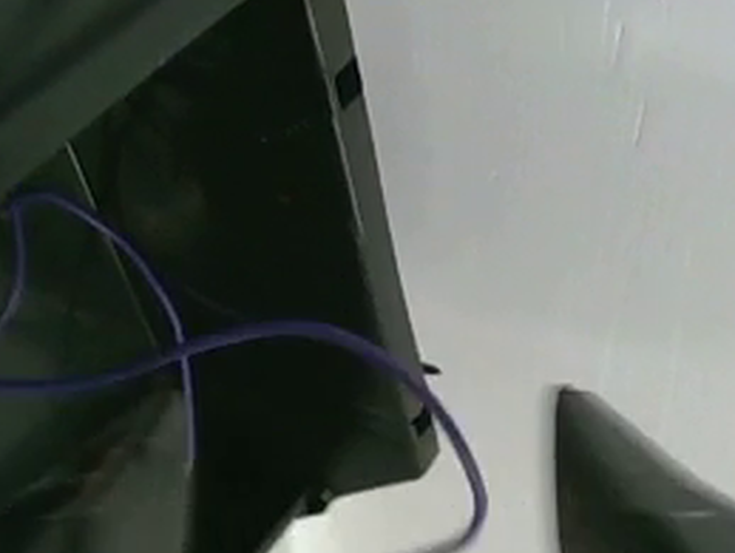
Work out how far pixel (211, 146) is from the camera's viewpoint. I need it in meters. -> About 0.210 m.
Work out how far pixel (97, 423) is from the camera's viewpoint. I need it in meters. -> About 0.269 m.
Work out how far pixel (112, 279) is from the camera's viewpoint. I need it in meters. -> About 0.259 m.
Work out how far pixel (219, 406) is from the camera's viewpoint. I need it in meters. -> About 0.282 m.
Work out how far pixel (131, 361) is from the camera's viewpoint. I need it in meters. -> About 0.272 m.
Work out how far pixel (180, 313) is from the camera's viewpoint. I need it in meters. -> About 0.263 m.
